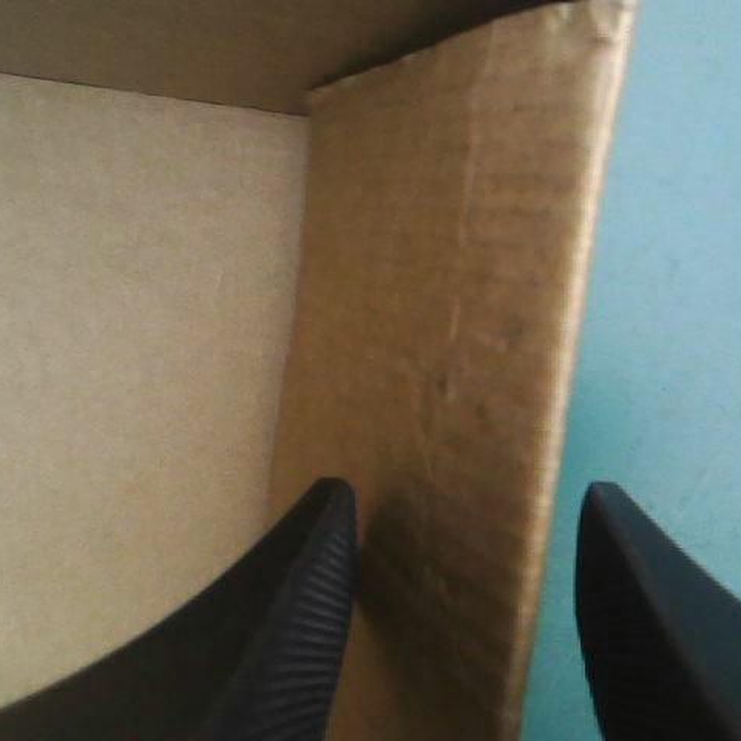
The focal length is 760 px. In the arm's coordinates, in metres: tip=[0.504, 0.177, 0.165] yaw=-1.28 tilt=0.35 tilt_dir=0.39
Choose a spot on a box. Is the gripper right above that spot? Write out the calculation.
Box: at (198, 343)
Spot straight below the gripper: (467, 535)
Offset right in the image ≈ -0.070 m
Offset up in the image ≈ 0.027 m
Image right, in the arm's axes = (cos(yaw), sin(yaw)) = (cos(-1.28), sin(-1.28)) = (0.287, -0.958)
Image up, in the arm's axes = (-sin(yaw), cos(yaw)) = (0.958, 0.287)
Move = offset right · image right + offset up · image up = -0.070 · (0.287, -0.958) + 0.027 · (0.958, 0.287) = (0.006, 0.075) m
Target = tip + move = (0.504, 0.177) + (0.006, 0.075) = (0.510, 0.252) m
Distance to move = √(0.006² + 0.075²) = 0.075 m
Lined up (within 0.02 m)? 0.075 ≥ 0.02, so no
